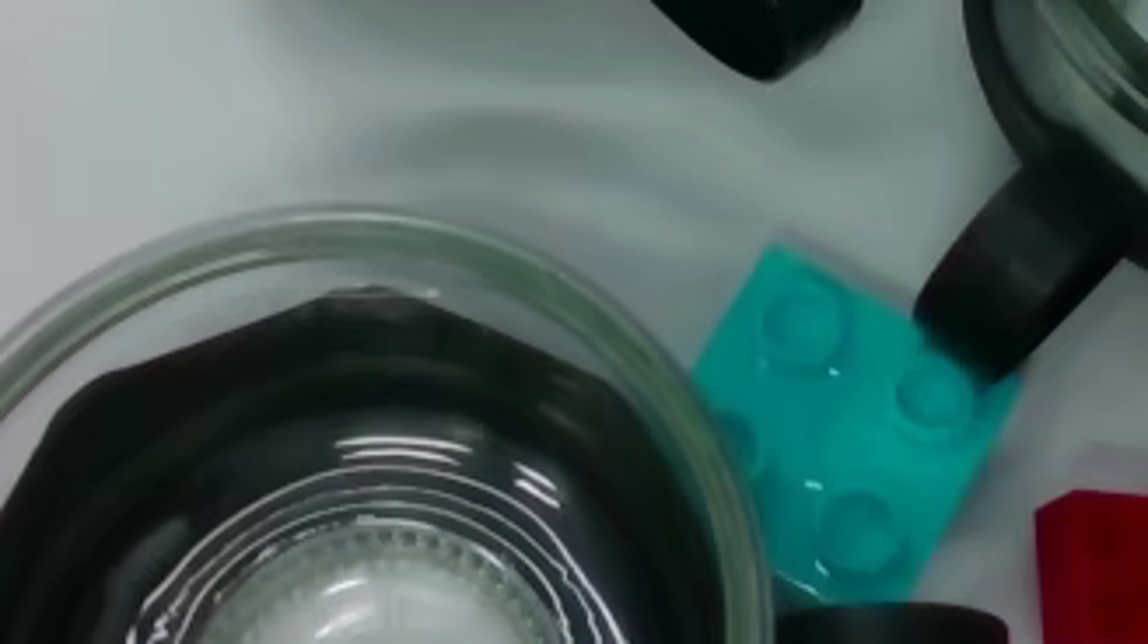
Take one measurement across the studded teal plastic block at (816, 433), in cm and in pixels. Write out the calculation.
Actual size ~ 3.1 cm
Endpoints: (696, 367), (953, 509)
Size in the image = sqrt((953 - 696)**2 + (509 - 367)**2) = 294 px
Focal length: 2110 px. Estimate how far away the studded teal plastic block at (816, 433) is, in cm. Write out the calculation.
Distance = focal length * actual size / size in the image = 2110 * 3.1 / 294 = 22.2 cm
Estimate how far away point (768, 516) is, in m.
0.221
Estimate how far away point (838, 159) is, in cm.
24.6
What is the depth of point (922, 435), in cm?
22.4
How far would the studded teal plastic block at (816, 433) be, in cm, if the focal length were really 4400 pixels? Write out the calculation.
Distance = focal length * actual size / size in the image = 4400 * 3.1 / 294 = 46.4 cm
